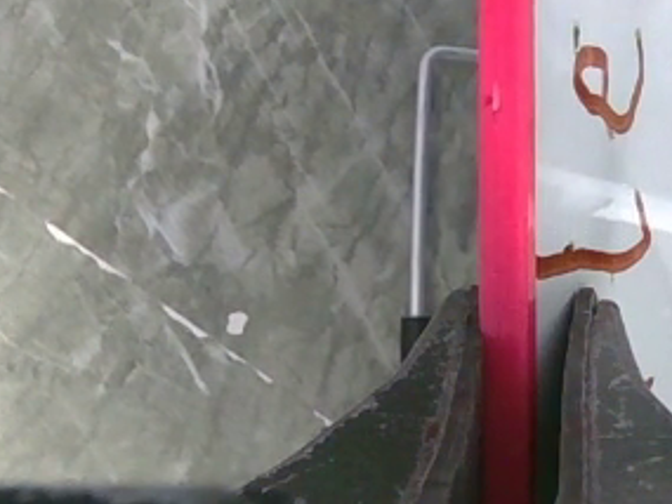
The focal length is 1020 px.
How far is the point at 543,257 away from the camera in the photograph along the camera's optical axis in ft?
0.42

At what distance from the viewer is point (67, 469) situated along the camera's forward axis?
324 millimetres

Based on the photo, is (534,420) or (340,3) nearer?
(534,420)

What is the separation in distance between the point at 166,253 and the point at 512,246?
21.8 centimetres

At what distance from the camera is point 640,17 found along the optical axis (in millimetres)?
172

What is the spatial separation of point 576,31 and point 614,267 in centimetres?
3.9

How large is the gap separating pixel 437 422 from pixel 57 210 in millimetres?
245

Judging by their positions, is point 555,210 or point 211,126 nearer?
point 555,210

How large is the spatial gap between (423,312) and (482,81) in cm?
22.5

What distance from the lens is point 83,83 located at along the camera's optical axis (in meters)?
0.33

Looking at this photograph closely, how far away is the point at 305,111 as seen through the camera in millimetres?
338

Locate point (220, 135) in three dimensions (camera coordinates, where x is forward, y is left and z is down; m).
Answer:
(0.332, 0.034, -0.037)

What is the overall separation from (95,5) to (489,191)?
229mm

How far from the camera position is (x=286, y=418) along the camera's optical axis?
0.34 meters

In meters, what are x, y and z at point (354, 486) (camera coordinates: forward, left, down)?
(0.082, -0.002, 0.018)

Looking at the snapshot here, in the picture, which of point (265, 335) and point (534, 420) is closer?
point (534, 420)

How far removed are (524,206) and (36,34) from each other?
0.23 m

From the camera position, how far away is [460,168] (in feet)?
1.15

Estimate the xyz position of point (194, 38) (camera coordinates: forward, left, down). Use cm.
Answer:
(33.1, 4.2, -6.6)

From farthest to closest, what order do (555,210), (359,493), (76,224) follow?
(76,224) → (555,210) → (359,493)

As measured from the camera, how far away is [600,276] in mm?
151

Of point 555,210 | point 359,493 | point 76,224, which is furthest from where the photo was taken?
point 76,224

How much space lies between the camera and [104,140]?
0.33 m
